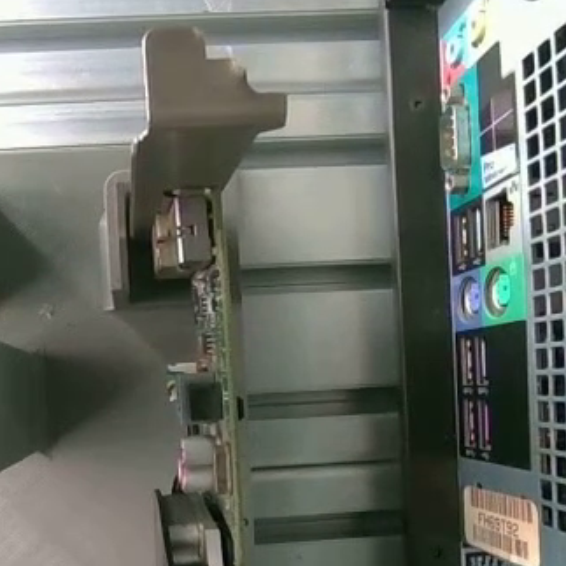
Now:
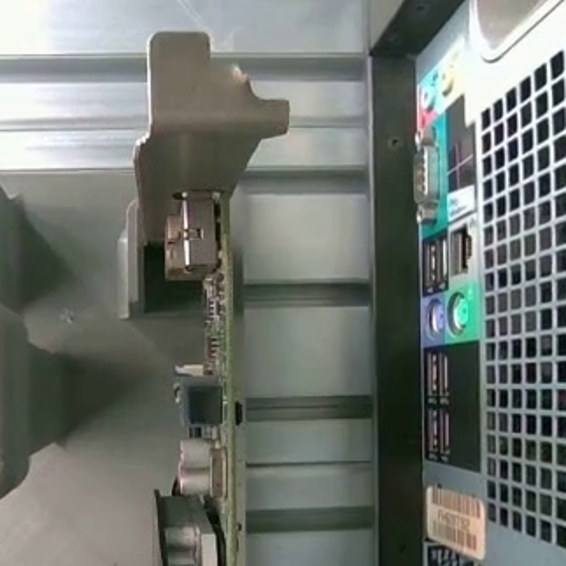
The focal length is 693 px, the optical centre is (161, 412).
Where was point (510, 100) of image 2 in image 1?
[560, 40]
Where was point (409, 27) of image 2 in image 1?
out of view
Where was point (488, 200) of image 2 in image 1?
[533, 159]
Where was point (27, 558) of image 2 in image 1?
out of view
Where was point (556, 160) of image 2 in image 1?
out of view
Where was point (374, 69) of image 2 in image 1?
[390, 23]
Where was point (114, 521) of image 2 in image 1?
[112, 538]
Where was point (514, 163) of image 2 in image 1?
out of view
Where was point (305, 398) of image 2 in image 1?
[321, 393]
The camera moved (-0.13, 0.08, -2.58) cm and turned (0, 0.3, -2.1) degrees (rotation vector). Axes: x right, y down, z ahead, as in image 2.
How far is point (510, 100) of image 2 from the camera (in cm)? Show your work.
In image 1: (560, 40)
Lens distortion: too large to triangulate
Estimated depth ≈ 17.4 cm
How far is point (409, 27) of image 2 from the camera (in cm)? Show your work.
In image 1: out of view, so can't triangulate
Estimated depth ≈ 21.0 cm
